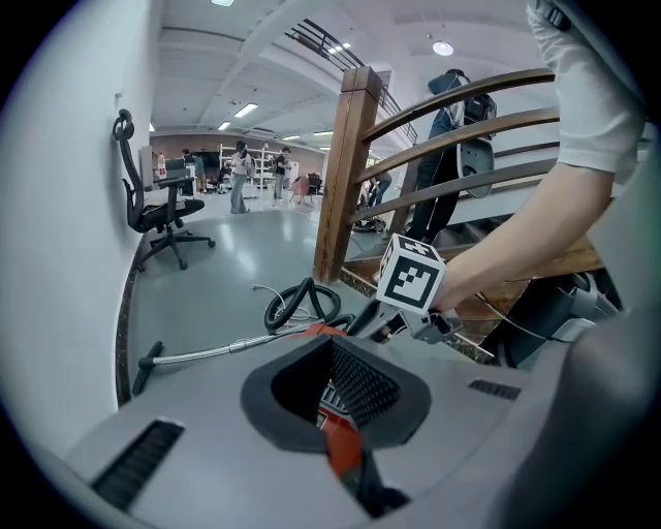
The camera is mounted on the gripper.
The spot at (275,219) lies at roughly 7.3 ft from the camera.
Between the spot at (219,253) and the spot at (212,159), the object deeper in the scene is the spot at (212,159).
The spot at (278,251) has a depth from the camera of 4.6 ft.
In terms of distance to the camera, between the spot at (269,301) and the spot at (242,137) the larger belongs to the spot at (242,137).
Looking through the camera, the spot at (265,226) is about 6.3 ft away.
